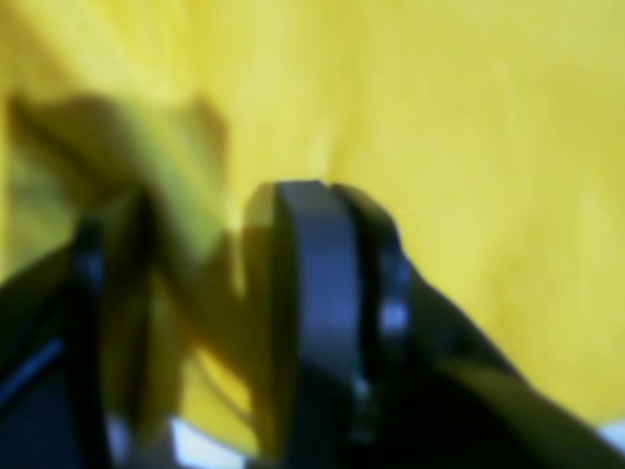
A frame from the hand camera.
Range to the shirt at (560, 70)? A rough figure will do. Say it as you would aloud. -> thirteen centimetres
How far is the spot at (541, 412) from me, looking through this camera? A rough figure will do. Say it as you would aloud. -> eight centimetres
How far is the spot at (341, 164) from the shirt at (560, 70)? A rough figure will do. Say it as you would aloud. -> four centimetres
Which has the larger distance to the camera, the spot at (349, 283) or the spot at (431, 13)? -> the spot at (431, 13)
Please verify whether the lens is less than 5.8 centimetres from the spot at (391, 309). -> no
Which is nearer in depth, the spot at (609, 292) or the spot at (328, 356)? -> the spot at (328, 356)
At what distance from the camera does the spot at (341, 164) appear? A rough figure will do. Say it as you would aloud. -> thirteen centimetres
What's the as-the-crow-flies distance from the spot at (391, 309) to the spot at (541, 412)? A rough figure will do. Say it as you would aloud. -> two centimetres
